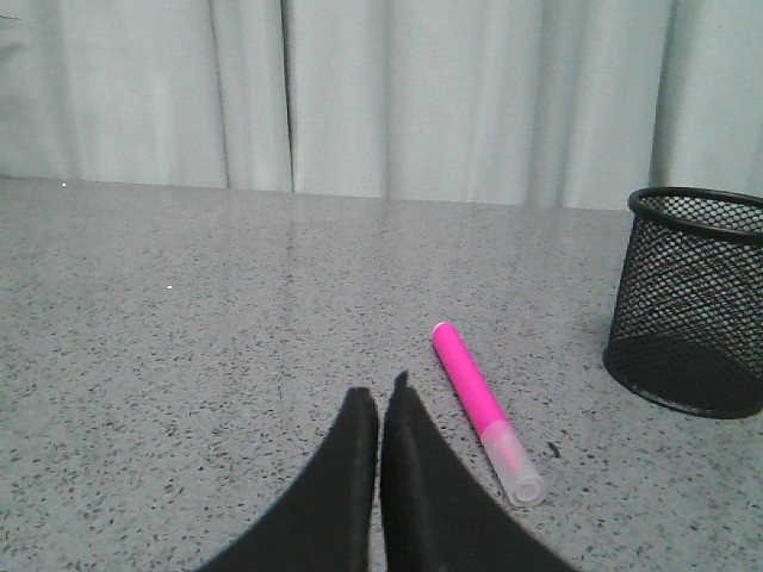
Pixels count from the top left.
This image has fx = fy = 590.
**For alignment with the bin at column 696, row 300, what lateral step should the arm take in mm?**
Probably 153 millimeters right.

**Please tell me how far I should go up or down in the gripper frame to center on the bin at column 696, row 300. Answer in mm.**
It's 45 millimeters down in the gripper's frame.

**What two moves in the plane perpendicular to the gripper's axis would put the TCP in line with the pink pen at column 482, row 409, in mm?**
You'd move 48 millimeters right and 85 millimeters down.

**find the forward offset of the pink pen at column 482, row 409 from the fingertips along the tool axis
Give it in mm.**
Around 130 millimeters forward.

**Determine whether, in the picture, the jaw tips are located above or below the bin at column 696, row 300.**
In the picture, the jaw tips are below the bin at column 696, row 300.

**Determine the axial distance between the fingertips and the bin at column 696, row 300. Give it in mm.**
160 millimeters along the approach axis.

